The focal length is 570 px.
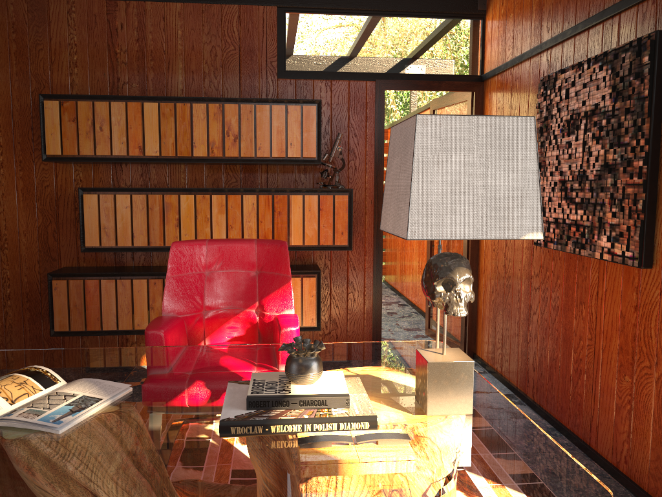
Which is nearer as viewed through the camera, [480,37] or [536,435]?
[536,435]

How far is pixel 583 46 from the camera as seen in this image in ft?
8.71

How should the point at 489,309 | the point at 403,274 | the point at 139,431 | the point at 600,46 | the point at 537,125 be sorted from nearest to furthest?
the point at 139,431 < the point at 600,46 < the point at 537,125 < the point at 489,309 < the point at 403,274

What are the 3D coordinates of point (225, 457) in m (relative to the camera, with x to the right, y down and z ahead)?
(-0.22, 0.44, 1.22)

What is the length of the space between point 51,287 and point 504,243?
2.78 metres

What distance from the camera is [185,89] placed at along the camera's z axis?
3.70 meters

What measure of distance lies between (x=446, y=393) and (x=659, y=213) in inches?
49.9

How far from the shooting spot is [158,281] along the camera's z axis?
138 inches

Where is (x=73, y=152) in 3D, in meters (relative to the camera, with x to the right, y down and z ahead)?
(-1.51, -0.56, 3.37)

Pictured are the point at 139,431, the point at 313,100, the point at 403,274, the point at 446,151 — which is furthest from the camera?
the point at 403,274

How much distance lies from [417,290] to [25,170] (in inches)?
141

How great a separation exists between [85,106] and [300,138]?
50.0 inches

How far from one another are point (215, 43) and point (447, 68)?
1.55 m

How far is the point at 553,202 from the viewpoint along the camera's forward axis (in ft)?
9.19

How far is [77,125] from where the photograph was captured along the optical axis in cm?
338

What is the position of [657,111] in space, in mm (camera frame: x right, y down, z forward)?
(1194, -501, 2100)

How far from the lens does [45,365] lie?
1.84 meters

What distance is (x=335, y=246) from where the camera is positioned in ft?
11.9

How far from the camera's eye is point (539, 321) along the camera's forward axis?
3.11m

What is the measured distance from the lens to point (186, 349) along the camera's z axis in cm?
204

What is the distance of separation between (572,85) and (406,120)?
64.6 inches

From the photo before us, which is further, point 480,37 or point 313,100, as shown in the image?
point 480,37

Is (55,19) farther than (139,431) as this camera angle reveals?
Yes
